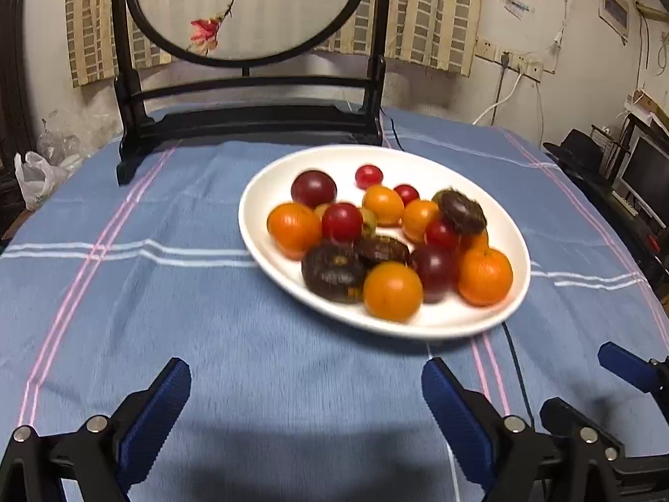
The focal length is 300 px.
**Question:** Ignore everything else; how wide is the red tomato at (340, 223)? Answer in meters. Roughly is fine. Answer in a sentence.
**Answer:** It's about 0.03 m across.

**Question:** Looking at this photo, what's the depth of the white plate at (447, 319)? Answer in meters. Roughly is fine. Answer in a sentence.
**Answer:** Its depth is about 0.20 m.

**Question:** which one closer to camera, the blue striped cloth at (305, 454) or the red tomato at (340, 223)? Tell me briefly.
**Answer:** Closer: the blue striped cloth

